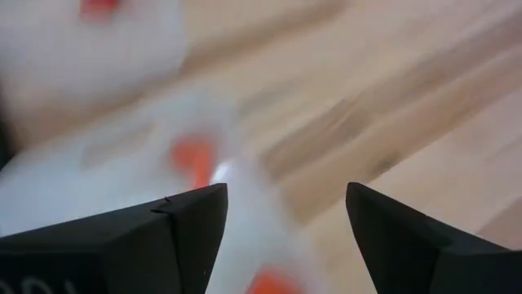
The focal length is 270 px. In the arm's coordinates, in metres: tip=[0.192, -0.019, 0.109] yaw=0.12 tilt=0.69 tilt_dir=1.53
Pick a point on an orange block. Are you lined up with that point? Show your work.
Orange block: at (193, 157)
Going straight down, the gripper lands at: (255, 219)
Offset right in the picture ≈ -0.059 m
Offset up in the picture ≈ 0.055 m
Picture right, in the arm's axes = (cos(yaw), sin(yaw)) = (cos(0.12), sin(0.12)) = (0.993, 0.120)
Picture up, in the arm's axes = (-sin(yaw), cos(yaw)) = (-0.120, 0.993)
Move = offset right * picture right + offset up * picture up = -0.059 * (0.993, 0.120) + 0.055 * (-0.120, 0.993) = (-0.065, 0.048) m
Target = tip + move = (0.192, -0.019) + (-0.065, 0.048) = (0.127, 0.029) m
Distance to move = sqrt((-0.065)^2 + 0.048^2) = 0.081 m
Lined up (within 0.02 m)? 0.081 >= 0.02, so no
